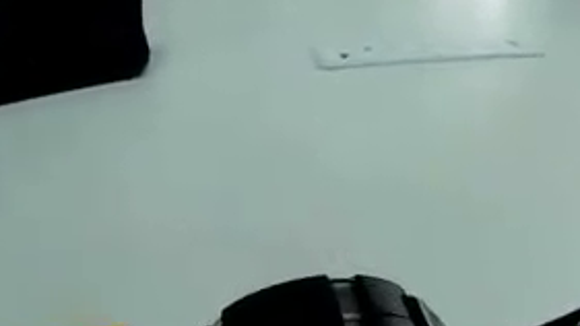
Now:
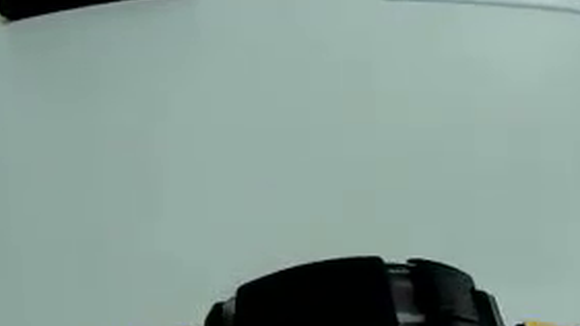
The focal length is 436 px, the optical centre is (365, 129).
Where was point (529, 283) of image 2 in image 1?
[474, 300]
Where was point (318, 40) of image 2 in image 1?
[267, 112]
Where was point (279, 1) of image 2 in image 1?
[229, 79]
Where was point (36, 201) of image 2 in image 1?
[30, 274]
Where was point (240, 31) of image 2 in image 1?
[196, 111]
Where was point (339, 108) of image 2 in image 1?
[291, 171]
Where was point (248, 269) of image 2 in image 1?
hidden
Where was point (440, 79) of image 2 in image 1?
[379, 136]
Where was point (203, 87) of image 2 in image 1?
[169, 164]
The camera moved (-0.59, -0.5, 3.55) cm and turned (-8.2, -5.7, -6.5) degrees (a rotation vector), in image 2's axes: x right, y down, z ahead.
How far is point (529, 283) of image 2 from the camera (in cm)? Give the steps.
Match in image 1: (474, 300)
Lens distortion: too large to triangulate
Estimated depth ≈ 18.9 cm
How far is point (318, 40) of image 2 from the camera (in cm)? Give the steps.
Match in image 1: (267, 112)
Lens distortion: small
Without the rotation = (267, 112) rotated by (8.2, 5.7, 6.5) degrees = (316, 41)
Disparity in x = 316 - 318 = -2 px, too small to triangulate
Estimated depth ≈ 33.9 cm
